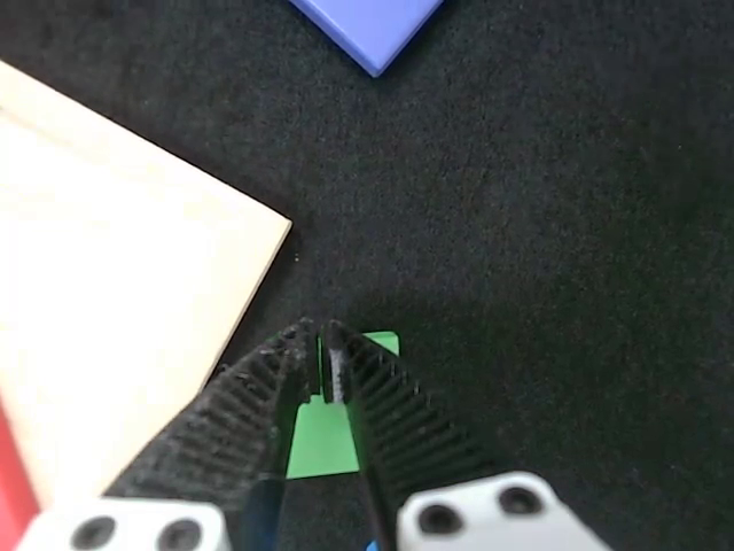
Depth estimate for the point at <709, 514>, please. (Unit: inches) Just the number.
6.1

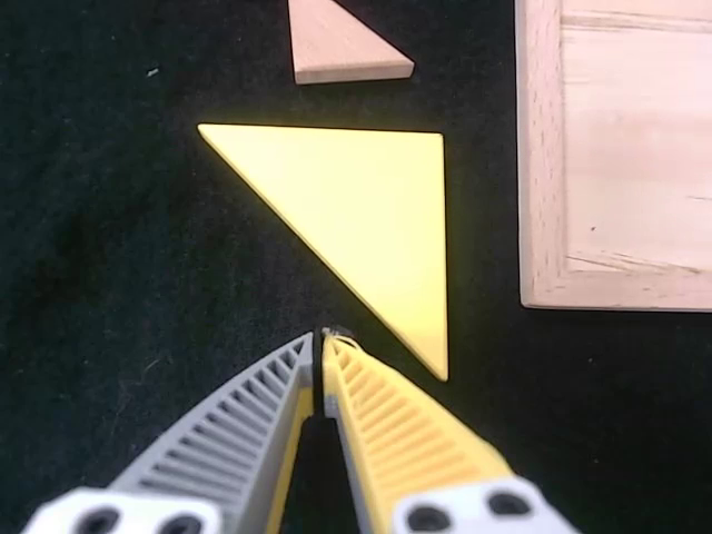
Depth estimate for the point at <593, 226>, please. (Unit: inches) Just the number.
5.6

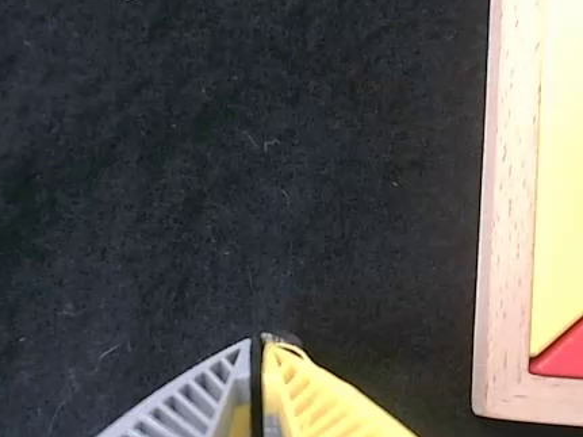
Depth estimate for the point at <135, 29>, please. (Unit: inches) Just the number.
5.8

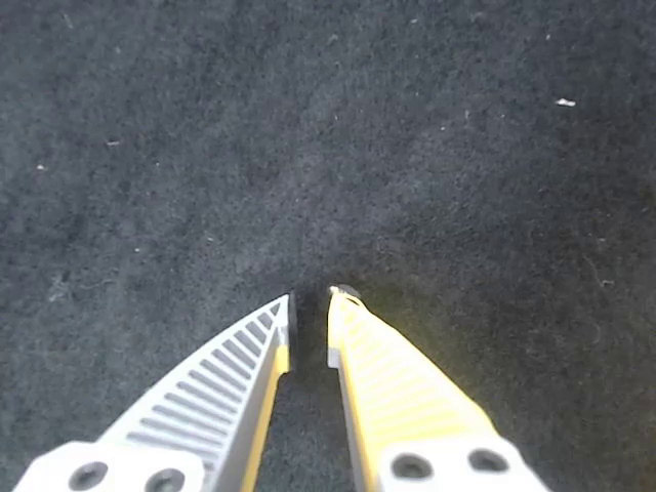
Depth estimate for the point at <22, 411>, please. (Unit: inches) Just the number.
5.2

